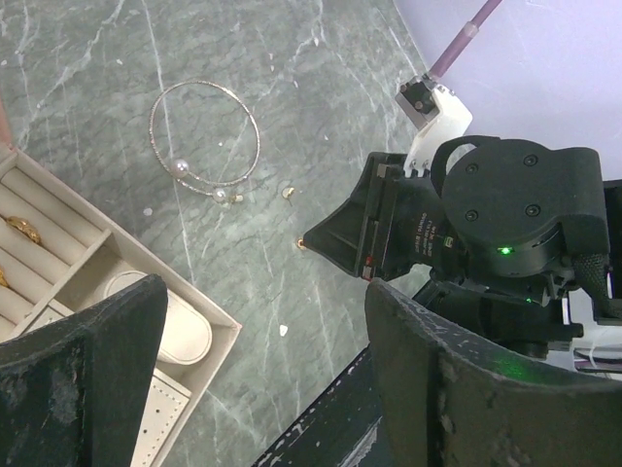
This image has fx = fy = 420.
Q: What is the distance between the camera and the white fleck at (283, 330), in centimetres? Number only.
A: 38.6
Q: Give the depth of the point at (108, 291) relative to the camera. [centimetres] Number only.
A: 22.2
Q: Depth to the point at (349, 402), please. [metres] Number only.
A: 0.413
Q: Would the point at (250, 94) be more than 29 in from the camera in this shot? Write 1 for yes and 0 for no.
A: 0
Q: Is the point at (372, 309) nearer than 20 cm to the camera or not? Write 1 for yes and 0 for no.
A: 1
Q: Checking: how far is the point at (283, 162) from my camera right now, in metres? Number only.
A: 0.427
